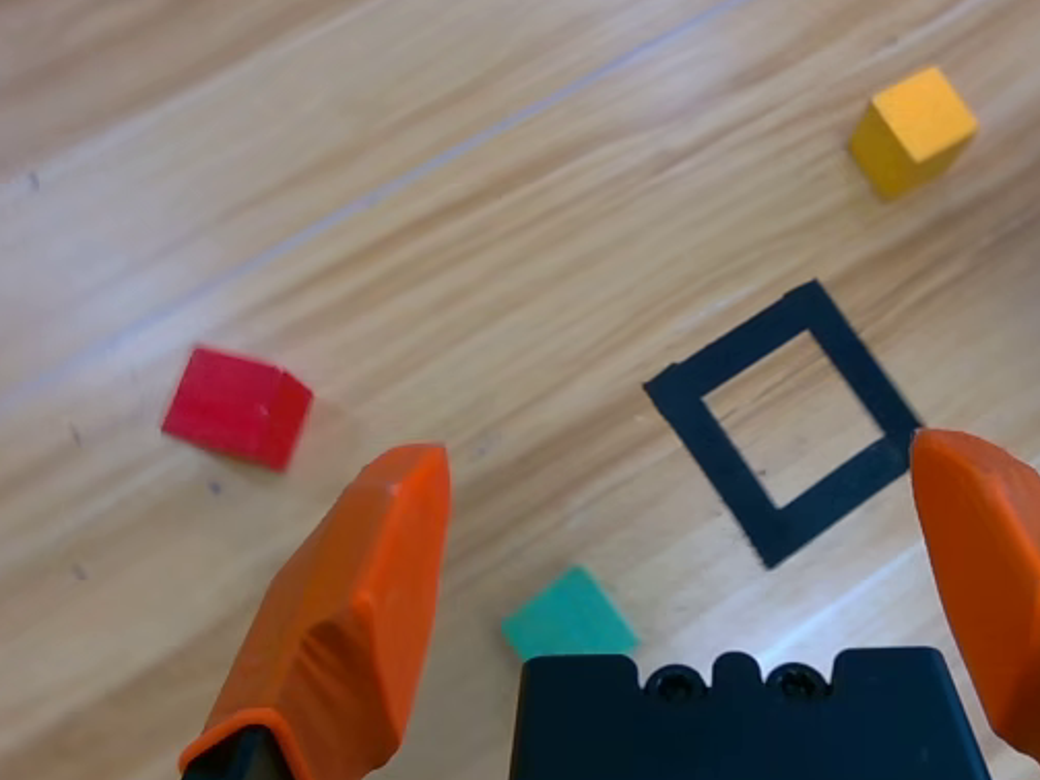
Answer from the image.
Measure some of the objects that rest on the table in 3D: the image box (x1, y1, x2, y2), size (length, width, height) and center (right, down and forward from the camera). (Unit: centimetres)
red cube: [161, 347, 312, 470], [4.5, 4.0, 4.0], [-11.8, 1.1, 37.3] cm
yellow cube: [850, 66, 978, 200], [4.5, 4.5, 4.1], [18.9, -12.0, 37.9] cm

